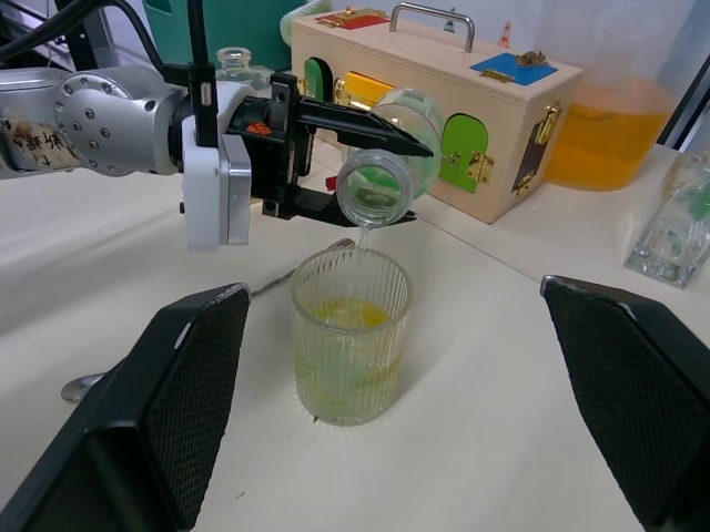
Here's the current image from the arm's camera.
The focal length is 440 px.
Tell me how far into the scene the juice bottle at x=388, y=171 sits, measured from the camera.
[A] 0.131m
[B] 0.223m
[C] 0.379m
B

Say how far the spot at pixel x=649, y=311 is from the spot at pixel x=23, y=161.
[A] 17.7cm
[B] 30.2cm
B

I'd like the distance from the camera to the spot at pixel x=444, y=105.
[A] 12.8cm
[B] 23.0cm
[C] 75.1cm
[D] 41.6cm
D

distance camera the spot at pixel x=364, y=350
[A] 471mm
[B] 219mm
B

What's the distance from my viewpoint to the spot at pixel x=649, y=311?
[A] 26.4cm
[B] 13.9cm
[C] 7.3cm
C

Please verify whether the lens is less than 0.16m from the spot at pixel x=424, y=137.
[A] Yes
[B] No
B

